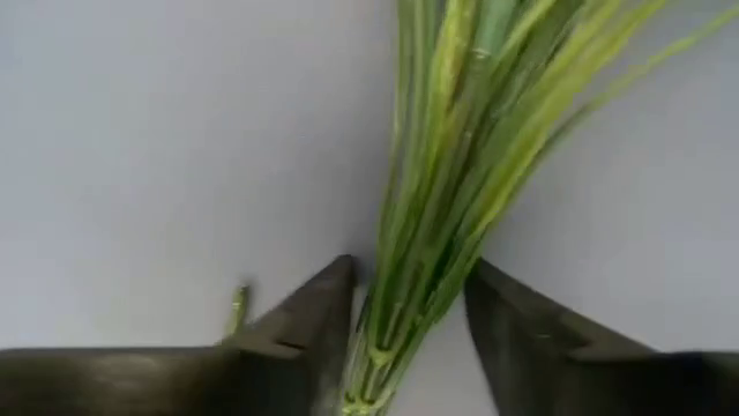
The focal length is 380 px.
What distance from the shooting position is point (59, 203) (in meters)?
0.096

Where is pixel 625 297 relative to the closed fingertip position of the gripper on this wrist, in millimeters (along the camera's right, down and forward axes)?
(64, 8, 0)

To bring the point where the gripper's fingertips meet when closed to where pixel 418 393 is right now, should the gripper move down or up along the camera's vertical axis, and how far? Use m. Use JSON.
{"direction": "down", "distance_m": 0.037}

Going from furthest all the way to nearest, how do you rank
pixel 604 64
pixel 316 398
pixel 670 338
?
pixel 670 338, pixel 604 64, pixel 316 398

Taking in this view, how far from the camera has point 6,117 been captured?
0.301ft

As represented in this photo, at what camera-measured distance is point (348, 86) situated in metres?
0.094

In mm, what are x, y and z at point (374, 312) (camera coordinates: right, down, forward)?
(0, 25, 92)

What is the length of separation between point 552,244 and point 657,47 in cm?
5.7

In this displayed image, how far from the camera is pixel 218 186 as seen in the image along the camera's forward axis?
0.098 meters

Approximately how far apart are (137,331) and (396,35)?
10.6 centimetres

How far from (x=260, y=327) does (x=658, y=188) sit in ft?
0.360

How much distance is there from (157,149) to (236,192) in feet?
0.073

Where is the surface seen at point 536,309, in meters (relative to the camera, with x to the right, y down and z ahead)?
(0.031, 0.019, 0.072)

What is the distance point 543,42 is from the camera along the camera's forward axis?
0.079 metres

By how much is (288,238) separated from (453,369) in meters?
0.062

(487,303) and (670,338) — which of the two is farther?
(670,338)

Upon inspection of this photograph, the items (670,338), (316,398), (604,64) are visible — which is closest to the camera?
(316,398)

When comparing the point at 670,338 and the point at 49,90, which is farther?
the point at 670,338

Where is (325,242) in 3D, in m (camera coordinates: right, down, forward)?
(-0.013, 0.009, 0.102)

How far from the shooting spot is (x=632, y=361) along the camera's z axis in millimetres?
45

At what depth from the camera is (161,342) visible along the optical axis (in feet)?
0.346

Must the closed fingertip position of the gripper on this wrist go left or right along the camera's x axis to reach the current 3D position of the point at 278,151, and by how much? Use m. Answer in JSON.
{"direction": "left", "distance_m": 0.035}

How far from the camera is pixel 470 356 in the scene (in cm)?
11.1

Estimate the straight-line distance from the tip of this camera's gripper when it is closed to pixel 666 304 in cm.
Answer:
7.8

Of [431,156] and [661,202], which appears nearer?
[431,156]

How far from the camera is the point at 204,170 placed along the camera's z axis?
0.317 ft

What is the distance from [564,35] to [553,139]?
0.028 meters
